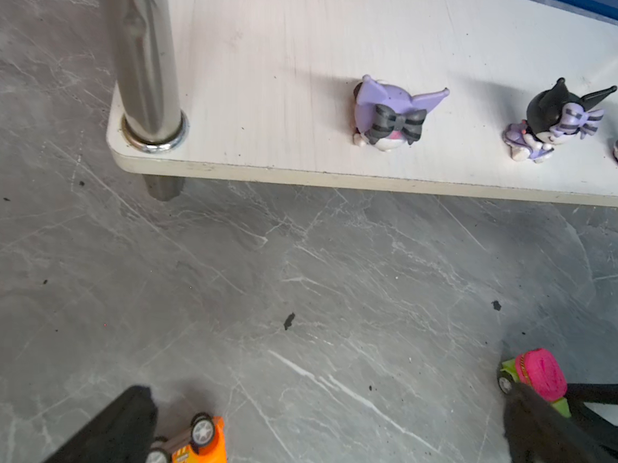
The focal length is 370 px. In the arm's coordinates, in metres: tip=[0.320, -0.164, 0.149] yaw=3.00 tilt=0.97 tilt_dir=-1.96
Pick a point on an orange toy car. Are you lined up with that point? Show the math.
Orange toy car: at (184, 460)
Spot straight below the gripper: (247, 399)
Gap right in the picture ≈ -0.030 m
Gap up in the picture ≈ -0.021 m
Picture right, in the arm's axes = (cos(yaw), sin(yaw)) = (cos(3.00), sin(3.00)) = (-0.990, 0.141)
Picture up, in the arm's axes = (-sin(yaw), cos(yaw)) = (-0.141, -0.990)
Move = gap right × picture right + gap up × picture up = -0.030 × (-0.990, 0.141) + (-0.021) × (-0.141, -0.990) = (0.033, 0.017) m
Goal = tip + move = (0.320, -0.164) + (0.033, 0.017) = (0.353, -0.147) m
Length of the move = √(0.033² + 0.017²) = 0.037 m
Lined up (within 0.02 m)? 0.037 ≥ 0.02, so no
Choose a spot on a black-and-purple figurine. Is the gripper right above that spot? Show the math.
Black-and-purple figurine: at (564, 114)
Spot straight below the gripper: (247, 399)
Gap right in the picture ≈ 0.162 m
Gap up in the picture ≈ 0.143 m
Picture right, in the arm's axes = (cos(yaw), sin(yaw)) = (cos(3.00), sin(3.00)) = (-0.990, 0.141)
Picture up, in the arm's axes = (-sin(yaw), cos(yaw)) = (-0.141, -0.990)
Move = gap right × picture right + gap up × picture up = 0.162 × (-0.990, 0.141) + 0.143 × (-0.141, -0.990) = (-0.181, -0.119) m
Goal = tip + move = (0.320, -0.164) + (-0.181, -0.119) = (0.139, -0.283) m
Length of the move = √((-0.181)² + (-0.119)²) = 0.217 m
Lined up (within 0.02 m)? 0.217 ≥ 0.02, so no
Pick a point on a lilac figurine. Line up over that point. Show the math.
Lilac figurine: at (390, 112)
Spot straight below the gripper: (247, 399)
Gap right in the picture ≈ 0.046 m
Gap up in the picture ≈ 0.123 m
Picture right, in the arm's axes = (cos(yaw), sin(yaw)) = (cos(3.00), sin(3.00)) = (-0.990, 0.141)
Picture up, in the arm's axes = (-sin(yaw), cos(yaw)) = (-0.141, -0.990)
Move = gap right × picture right + gap up × picture up = 0.046 × (-0.990, 0.141) + 0.123 × (-0.141, -0.990) = (-0.063, -0.115) m
Goal = tip + move = (0.320, -0.164) + (-0.063, -0.115) = (0.257, -0.279) m
Length of the move = √((-0.063)² + (-0.115)²) = 0.131 m
Already lined up (within 0.02 m)? 0.131 ≥ 0.02, so no
